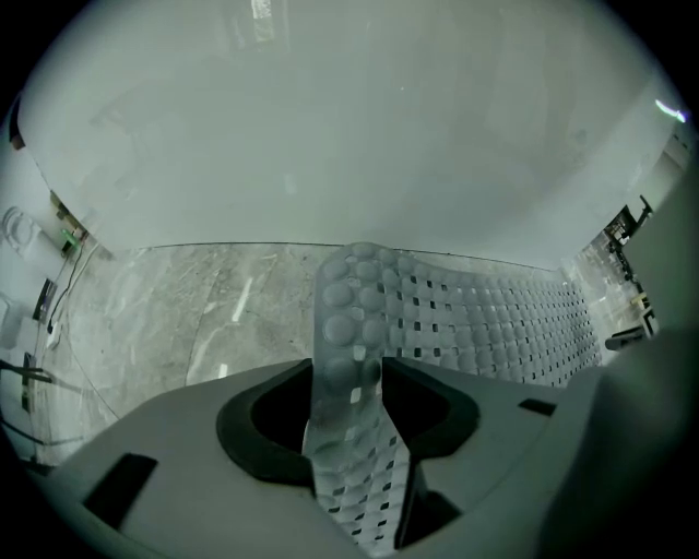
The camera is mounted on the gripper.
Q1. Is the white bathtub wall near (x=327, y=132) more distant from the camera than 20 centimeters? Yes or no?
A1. no

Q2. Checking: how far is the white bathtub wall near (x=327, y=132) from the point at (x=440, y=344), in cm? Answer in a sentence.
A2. In the real scene, the white bathtub wall near (x=327, y=132) and the point at (x=440, y=344) are separated by 21.8 centimeters, point to point.

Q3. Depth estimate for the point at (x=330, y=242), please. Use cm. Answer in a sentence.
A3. The point at (x=330, y=242) is at a depth of 23.4 centimeters.

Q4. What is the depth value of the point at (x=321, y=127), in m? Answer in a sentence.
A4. The point at (x=321, y=127) has a depth from the camera of 0.109 meters.

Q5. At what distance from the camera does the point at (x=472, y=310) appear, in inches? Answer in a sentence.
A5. Relative to the camera, the point at (x=472, y=310) sits at a depth of 6.1 inches.

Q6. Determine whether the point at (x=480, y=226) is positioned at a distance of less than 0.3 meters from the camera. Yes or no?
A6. yes

